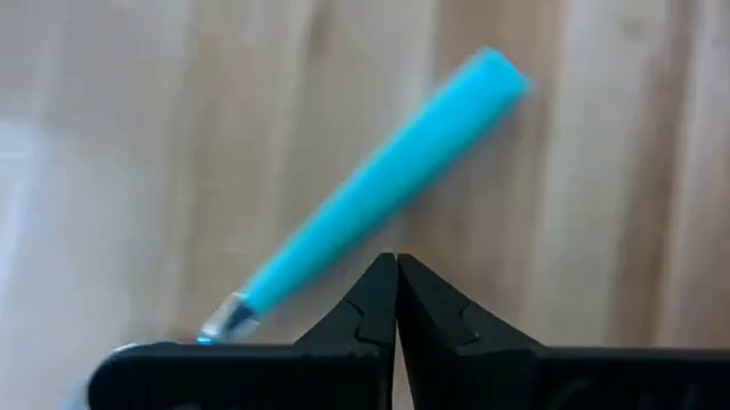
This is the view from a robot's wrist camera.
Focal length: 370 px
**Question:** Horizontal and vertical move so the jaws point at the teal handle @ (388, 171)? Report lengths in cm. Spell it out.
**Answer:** Zero centimetres to the left / three centimetres up

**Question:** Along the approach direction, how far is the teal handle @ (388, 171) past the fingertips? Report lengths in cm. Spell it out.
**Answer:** Two centimetres

